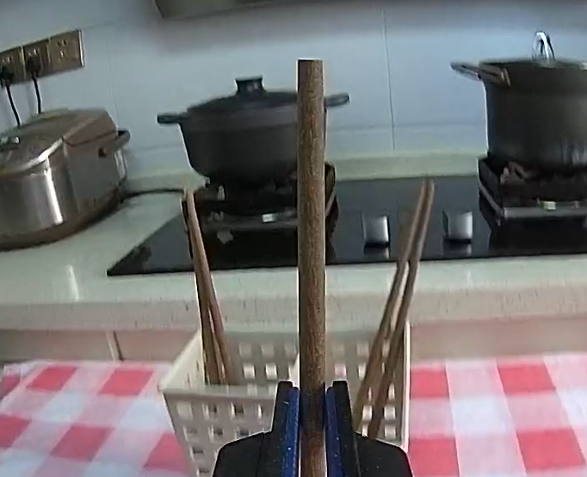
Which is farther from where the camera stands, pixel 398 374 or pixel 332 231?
pixel 332 231

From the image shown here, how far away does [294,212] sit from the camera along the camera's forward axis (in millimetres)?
765

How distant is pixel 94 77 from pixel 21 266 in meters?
0.54

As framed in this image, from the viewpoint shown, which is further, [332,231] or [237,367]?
[332,231]

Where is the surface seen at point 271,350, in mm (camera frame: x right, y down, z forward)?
(-16, 78, 368)

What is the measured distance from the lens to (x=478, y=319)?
521 millimetres

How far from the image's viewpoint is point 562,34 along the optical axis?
36.84 inches

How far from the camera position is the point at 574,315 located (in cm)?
50.7

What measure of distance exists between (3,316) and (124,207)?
455 mm

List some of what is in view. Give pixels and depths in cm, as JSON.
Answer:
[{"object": "upright chopstick", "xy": [312, 236], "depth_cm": 11.9}]

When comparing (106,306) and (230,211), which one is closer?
(106,306)

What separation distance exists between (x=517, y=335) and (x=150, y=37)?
94.5 cm

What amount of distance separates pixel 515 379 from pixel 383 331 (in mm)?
249

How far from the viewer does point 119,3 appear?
1.05 metres

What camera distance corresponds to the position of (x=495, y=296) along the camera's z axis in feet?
1.67

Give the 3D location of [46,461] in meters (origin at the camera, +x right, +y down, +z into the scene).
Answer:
(-0.246, 0.216, 0.450)

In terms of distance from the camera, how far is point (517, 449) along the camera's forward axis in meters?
0.40

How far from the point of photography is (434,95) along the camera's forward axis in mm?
1024
